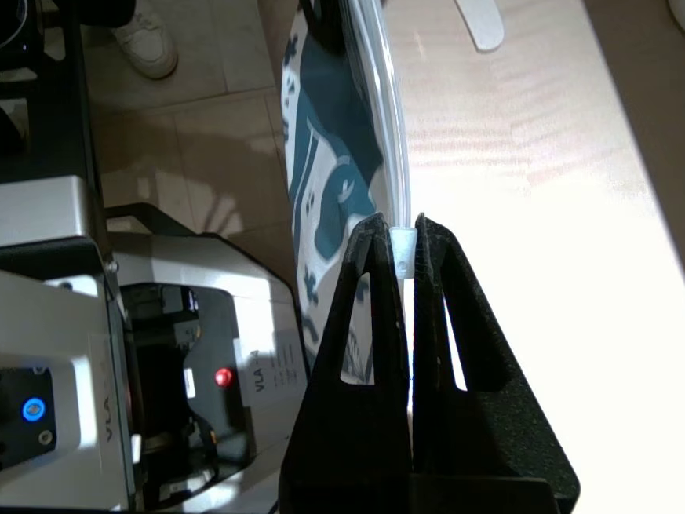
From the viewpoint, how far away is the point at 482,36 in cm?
32.5

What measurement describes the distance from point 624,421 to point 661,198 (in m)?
0.142

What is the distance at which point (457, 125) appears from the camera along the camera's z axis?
0.314m

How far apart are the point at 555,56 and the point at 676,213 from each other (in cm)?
12.9

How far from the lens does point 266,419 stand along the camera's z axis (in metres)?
0.763

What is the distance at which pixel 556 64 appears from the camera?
32.8 centimetres

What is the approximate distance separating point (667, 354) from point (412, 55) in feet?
0.793

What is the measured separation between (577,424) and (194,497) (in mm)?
626

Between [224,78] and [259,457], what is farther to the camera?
[224,78]

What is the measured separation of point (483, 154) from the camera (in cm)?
31.1

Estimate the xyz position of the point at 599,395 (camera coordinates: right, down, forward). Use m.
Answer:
(0.148, 0.080, 0.286)

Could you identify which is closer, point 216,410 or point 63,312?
point 63,312

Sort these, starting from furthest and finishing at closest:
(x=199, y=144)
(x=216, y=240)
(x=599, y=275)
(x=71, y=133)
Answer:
(x=199, y=144) → (x=216, y=240) → (x=71, y=133) → (x=599, y=275)

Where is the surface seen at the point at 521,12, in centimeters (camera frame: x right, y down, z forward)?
(12.2, -16.6, 33.4)

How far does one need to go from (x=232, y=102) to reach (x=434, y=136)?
0.925 metres

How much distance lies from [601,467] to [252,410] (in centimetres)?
57.2

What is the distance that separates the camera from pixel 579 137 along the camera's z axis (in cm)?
31.8

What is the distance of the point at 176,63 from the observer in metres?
1.155

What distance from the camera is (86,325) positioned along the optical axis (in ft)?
1.241

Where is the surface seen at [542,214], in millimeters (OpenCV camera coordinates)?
(124, -26, 306)

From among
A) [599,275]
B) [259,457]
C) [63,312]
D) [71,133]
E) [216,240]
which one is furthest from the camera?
[216,240]

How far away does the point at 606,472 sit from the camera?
0.910 feet

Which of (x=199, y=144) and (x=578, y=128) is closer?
(x=578, y=128)
